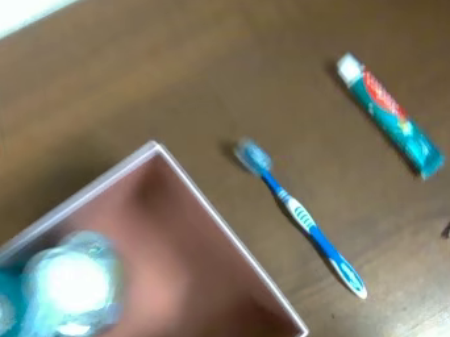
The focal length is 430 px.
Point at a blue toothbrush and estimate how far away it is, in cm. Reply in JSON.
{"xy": [251, 155], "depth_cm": 42.5}
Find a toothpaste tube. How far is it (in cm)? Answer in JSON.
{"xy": [374, 99], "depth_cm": 43.8}
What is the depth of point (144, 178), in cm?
40.6
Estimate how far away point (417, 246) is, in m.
0.423
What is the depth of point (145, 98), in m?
0.462
